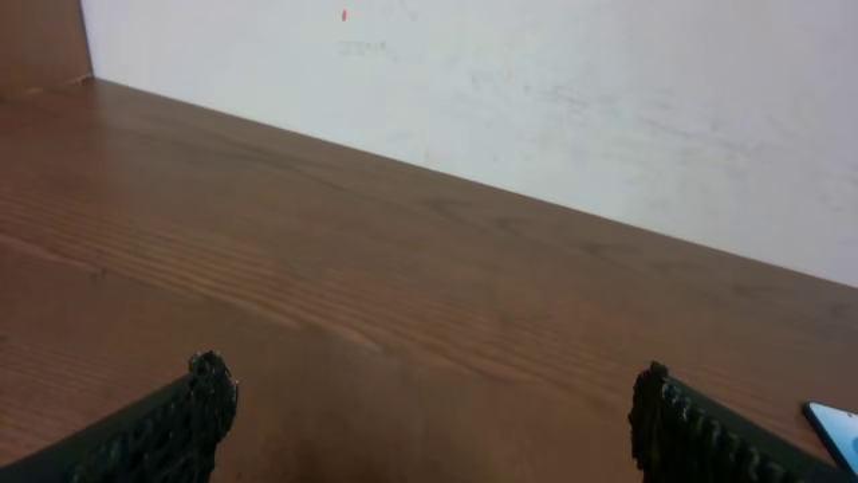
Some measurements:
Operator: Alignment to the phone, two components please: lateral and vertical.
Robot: Approximately 0.333m right and 0.219m down.
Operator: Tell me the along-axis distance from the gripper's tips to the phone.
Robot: It's 0.186m.
